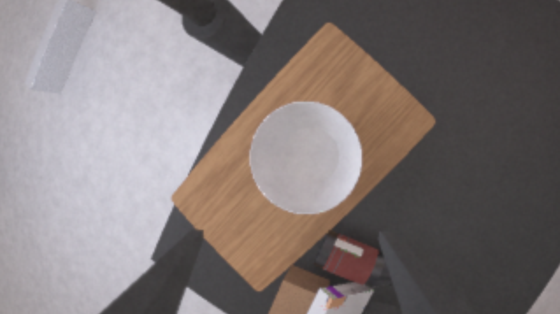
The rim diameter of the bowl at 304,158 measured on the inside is 14.7 centimeters.
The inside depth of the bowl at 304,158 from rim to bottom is 6.1 centimeters.
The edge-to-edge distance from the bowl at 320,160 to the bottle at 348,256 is 4.3 centimeters.
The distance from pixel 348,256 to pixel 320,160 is 14.7 centimeters.
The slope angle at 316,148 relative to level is 0°.
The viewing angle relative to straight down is 14°.
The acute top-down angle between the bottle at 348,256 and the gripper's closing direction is 22°.
